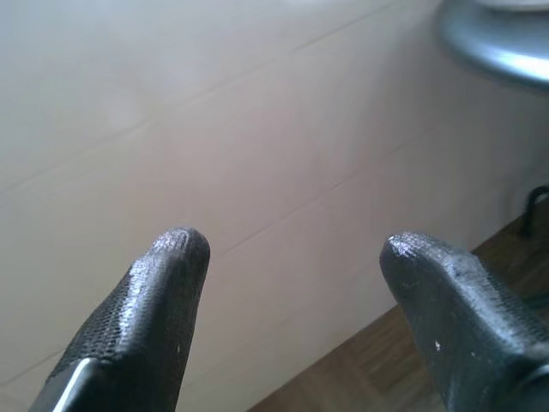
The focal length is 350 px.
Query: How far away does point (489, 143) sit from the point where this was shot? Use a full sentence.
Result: The camera depth at point (489, 143) is 31.9 inches.
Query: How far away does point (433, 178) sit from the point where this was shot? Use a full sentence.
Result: The camera depth at point (433, 178) is 30.9 inches.
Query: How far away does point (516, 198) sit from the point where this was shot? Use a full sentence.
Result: The camera depth at point (516, 198) is 37.7 inches.
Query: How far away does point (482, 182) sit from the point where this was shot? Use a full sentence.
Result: The camera depth at point (482, 182) is 33.6 inches.
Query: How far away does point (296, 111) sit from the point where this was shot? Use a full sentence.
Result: The camera depth at point (296, 111) is 20.4 inches.
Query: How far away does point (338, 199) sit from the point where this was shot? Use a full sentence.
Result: The camera depth at point (338, 199) is 25.5 inches.
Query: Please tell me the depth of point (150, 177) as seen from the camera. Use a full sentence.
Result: Relative to the camera, point (150, 177) sits at a depth of 18.0 inches.
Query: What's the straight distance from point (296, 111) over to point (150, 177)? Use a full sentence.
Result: The segment joining point (296, 111) and point (150, 177) has a length of 9.0 inches.
